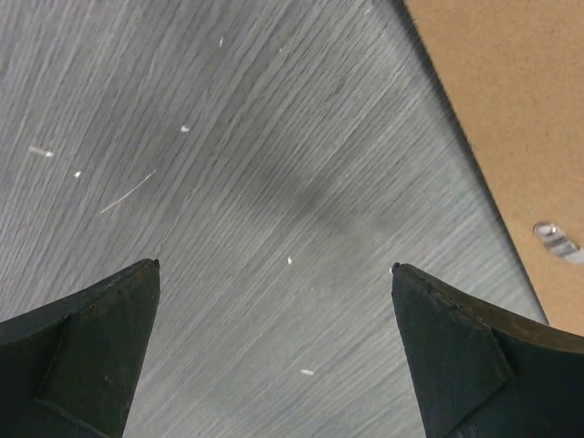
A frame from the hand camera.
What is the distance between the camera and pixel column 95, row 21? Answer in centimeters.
14.3
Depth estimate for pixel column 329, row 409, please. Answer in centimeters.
22.0
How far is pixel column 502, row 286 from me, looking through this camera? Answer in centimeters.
17.6
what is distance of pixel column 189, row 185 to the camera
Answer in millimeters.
169
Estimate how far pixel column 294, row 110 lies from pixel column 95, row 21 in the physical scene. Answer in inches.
3.2
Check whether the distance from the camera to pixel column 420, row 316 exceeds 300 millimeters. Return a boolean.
False
